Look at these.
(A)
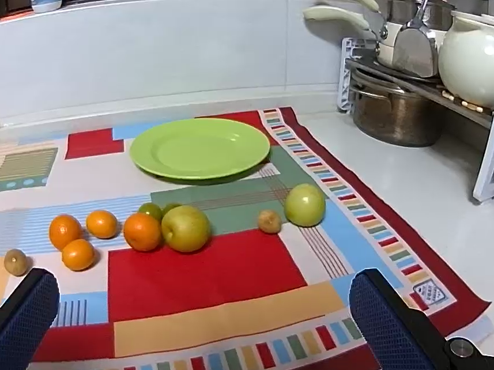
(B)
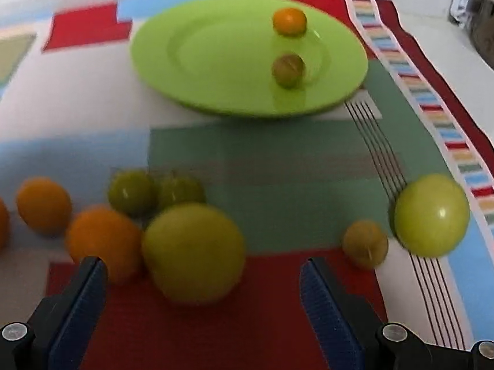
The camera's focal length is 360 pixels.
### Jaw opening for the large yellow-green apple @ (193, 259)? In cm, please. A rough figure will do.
5

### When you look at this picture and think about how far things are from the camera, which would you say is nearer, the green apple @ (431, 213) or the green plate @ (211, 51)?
green apple

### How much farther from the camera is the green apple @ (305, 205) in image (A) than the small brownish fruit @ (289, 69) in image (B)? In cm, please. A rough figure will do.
11

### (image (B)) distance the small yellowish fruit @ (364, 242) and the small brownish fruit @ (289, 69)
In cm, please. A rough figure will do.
16

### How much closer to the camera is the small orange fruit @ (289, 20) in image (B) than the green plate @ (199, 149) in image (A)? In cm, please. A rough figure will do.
25

